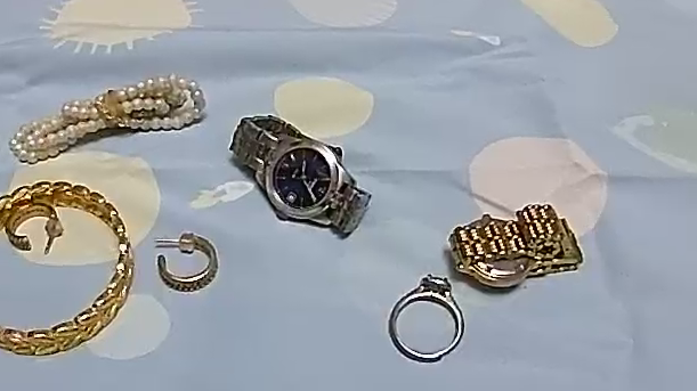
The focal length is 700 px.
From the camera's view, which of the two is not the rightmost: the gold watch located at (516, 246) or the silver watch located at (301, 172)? the silver watch
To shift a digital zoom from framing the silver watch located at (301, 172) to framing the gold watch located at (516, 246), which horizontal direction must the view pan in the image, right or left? right
